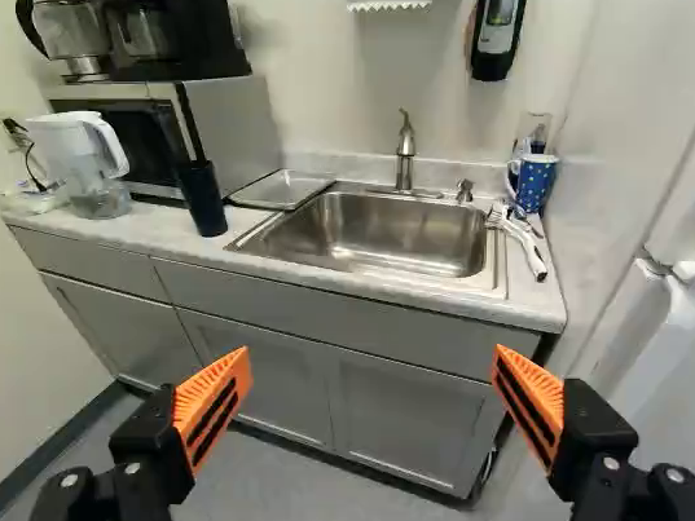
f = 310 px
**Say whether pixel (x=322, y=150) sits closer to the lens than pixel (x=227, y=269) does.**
no

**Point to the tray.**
(x=281, y=190)

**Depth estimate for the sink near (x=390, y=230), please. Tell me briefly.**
I'd estimate 1062mm.

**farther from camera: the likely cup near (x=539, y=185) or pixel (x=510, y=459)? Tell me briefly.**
The likely cup near (x=539, y=185) is farther.

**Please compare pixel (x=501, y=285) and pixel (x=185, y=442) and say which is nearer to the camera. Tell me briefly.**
Pixel (x=185, y=442) is nearer.

